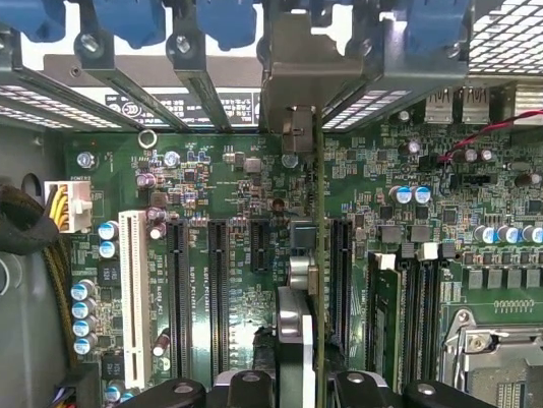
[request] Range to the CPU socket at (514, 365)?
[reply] About 21.0 centimeters.
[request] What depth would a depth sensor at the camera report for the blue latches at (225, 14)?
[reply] About 8.1 centimeters.
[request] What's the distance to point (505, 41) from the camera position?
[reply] About 12.9 centimeters.
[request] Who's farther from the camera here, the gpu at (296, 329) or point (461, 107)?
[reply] Point (461, 107).
